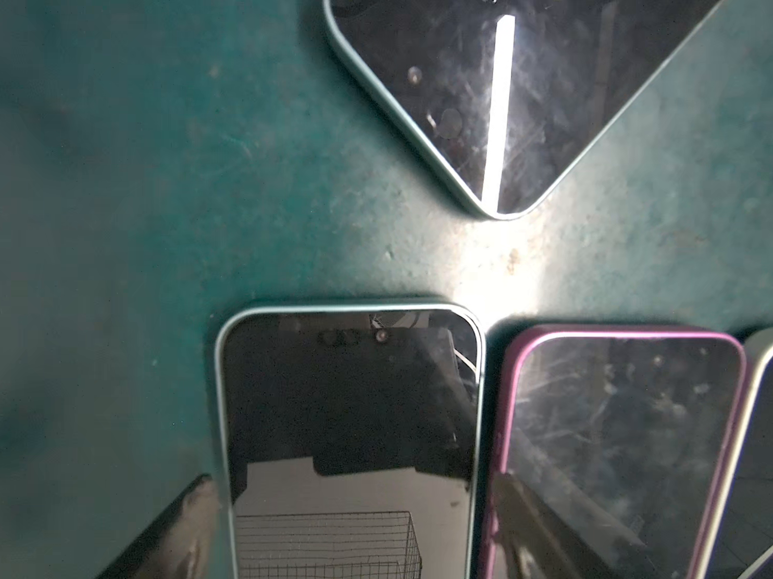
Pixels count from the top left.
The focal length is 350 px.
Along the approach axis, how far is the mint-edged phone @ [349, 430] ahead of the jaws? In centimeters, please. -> approx. 1.5 centimetres
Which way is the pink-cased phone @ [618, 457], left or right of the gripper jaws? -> right
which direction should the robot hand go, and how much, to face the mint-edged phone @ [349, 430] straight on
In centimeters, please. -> 0.1 centimetres left; 0.9 centimetres up
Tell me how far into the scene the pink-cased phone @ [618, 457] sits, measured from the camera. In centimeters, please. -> approx. 11.0 centimetres
